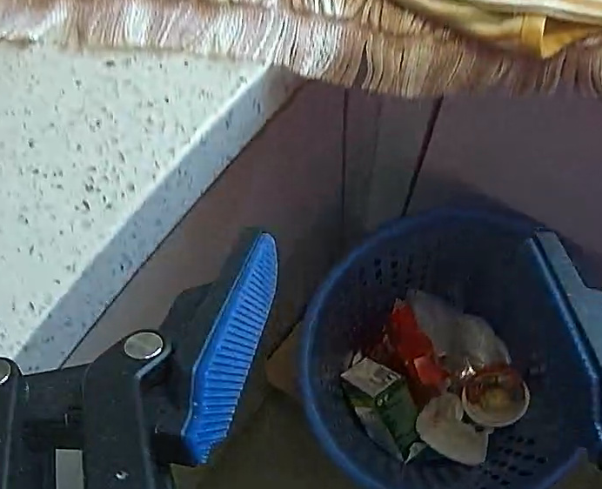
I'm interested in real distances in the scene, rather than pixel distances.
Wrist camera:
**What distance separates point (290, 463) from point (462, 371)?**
43.5 centimeters

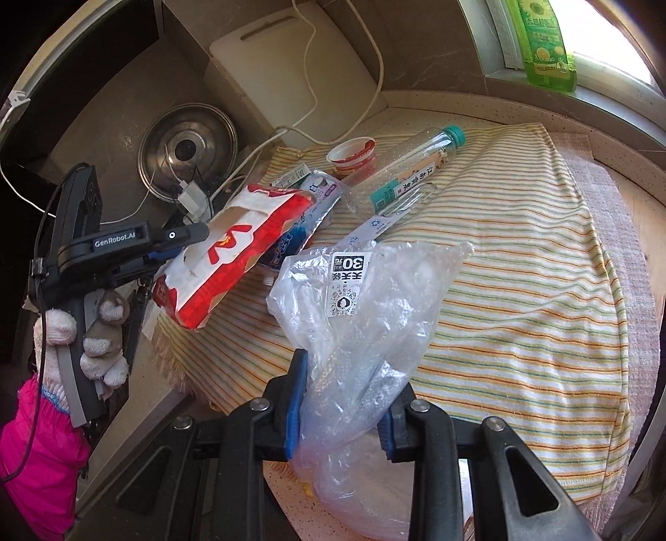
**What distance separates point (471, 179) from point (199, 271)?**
28.7 centimeters

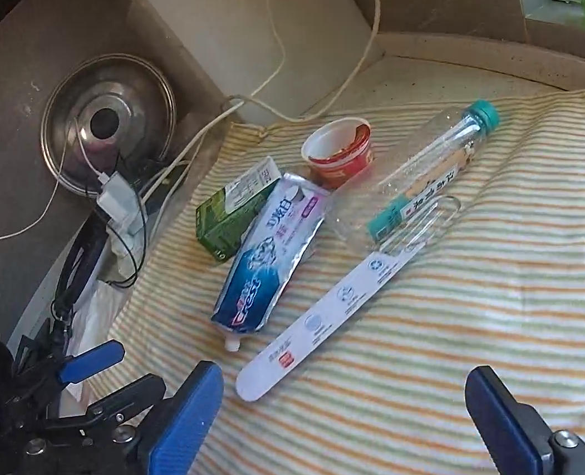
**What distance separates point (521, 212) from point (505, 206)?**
1.4 centimeters

